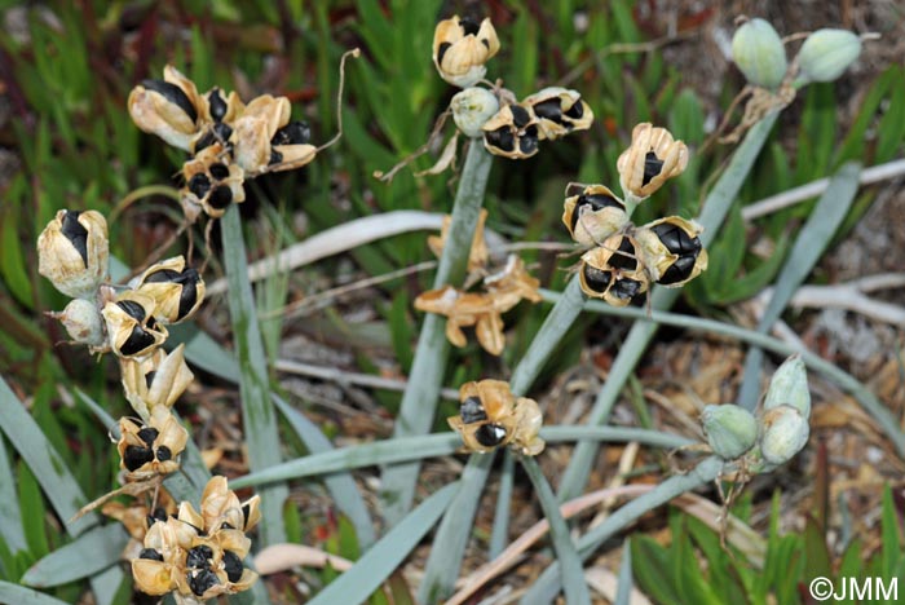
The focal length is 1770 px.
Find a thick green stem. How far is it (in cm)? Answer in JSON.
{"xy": [435, 335], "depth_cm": 80.5}
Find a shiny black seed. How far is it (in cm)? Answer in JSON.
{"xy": [172, 96], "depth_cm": 71.7}
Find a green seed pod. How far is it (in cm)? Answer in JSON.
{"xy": [759, 53], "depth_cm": 75.6}
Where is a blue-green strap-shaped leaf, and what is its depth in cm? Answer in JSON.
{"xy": [79, 557], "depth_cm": 77.4}
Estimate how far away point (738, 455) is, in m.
0.673
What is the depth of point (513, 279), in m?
0.768
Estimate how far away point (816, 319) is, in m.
1.028
